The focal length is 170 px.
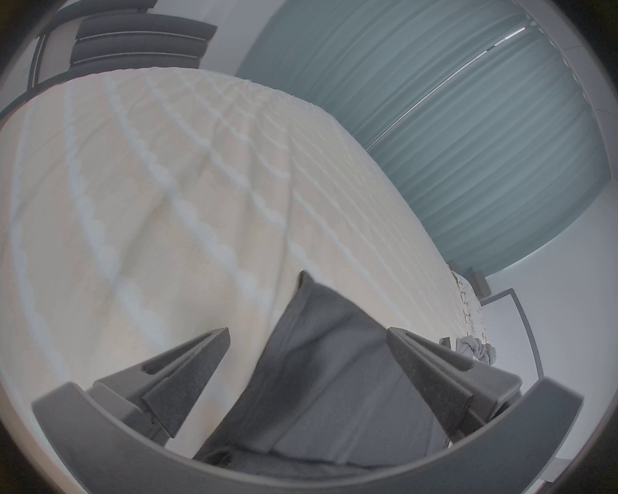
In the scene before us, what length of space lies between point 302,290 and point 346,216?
0.206 meters

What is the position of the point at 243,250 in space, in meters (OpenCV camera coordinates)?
(-0.061, 0.003, 0.153)

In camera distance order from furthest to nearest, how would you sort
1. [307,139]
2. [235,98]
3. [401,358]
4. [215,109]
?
[307,139] → [235,98] → [215,109] → [401,358]

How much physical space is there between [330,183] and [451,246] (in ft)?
5.227

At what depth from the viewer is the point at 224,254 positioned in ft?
0.461

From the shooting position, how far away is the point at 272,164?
25.2 centimetres

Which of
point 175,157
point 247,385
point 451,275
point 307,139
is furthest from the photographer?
point 451,275

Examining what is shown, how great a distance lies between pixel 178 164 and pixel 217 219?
8.2 centimetres

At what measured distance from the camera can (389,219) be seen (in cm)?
52.4

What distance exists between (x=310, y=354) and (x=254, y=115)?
1.373ft

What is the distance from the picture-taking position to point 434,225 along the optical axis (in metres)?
1.306

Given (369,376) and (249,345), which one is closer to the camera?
(249,345)

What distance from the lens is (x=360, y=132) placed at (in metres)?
1.212

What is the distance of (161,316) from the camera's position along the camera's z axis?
0.089 meters

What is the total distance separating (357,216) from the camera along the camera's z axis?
0.359 meters

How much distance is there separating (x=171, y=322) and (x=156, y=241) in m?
0.063

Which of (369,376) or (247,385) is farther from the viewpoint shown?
(369,376)

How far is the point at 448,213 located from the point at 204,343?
170.7 cm

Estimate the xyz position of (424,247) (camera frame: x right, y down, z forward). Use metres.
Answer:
(0.573, 0.002, 0.754)

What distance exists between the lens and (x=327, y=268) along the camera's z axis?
22.0cm

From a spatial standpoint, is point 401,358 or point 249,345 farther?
point 249,345

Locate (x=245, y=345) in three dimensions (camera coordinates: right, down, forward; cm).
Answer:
(-4.9, 7.6, 11.6)

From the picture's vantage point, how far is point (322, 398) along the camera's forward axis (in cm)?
12.0
